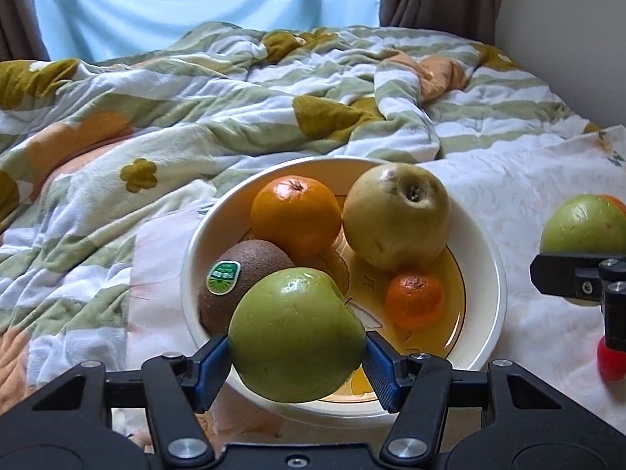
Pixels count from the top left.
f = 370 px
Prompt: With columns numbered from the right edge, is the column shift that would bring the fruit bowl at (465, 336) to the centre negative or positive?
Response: Positive

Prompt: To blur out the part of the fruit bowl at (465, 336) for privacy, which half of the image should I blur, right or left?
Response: Right

